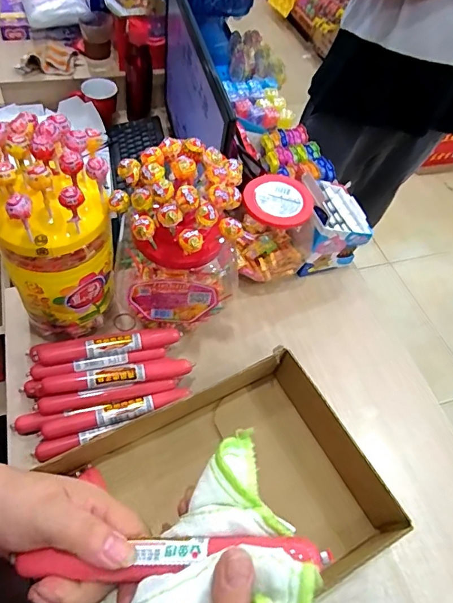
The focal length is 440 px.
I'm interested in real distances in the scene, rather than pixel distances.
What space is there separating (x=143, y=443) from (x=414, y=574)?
0.350 metres

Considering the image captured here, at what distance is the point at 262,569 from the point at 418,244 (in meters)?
1.997

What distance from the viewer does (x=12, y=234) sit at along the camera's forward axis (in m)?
0.446

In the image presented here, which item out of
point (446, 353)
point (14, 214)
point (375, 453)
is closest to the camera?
point (14, 214)

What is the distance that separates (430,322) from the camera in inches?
74.90

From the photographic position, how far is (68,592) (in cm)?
27.7

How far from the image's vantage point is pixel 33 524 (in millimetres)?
272

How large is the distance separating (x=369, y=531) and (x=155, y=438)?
274 millimetres

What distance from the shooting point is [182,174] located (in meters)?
0.473

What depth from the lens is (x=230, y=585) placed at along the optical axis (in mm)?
244

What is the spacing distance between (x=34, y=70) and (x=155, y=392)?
0.904m

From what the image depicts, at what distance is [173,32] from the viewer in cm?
97.7

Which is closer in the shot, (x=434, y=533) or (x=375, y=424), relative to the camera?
(x=434, y=533)

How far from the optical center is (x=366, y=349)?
2.398 ft

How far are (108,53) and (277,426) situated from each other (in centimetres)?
100.9

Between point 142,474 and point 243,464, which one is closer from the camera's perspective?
point 243,464

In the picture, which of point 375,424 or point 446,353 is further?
point 446,353

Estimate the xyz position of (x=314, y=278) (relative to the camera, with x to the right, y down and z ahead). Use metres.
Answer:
(0.150, -0.043, 0.788)

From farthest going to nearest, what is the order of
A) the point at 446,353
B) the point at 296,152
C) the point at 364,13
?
the point at 446,353, the point at 364,13, the point at 296,152

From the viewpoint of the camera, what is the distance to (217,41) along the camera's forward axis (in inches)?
45.69

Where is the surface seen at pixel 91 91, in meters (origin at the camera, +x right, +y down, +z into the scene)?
(-0.332, -0.516, 1.008)

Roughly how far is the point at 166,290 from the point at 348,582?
398 millimetres

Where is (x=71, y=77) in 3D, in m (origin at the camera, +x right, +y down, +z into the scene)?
(-0.396, -0.572, 1.040)
